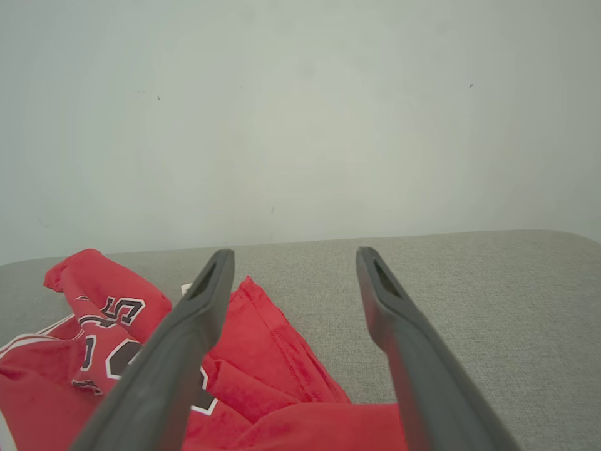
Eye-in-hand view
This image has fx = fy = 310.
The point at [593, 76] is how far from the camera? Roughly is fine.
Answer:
about 50 centimetres
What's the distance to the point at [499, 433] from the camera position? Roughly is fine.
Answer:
about 5 centimetres
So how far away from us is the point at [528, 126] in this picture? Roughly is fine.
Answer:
about 53 centimetres
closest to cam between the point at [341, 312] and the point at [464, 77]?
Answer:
the point at [341, 312]
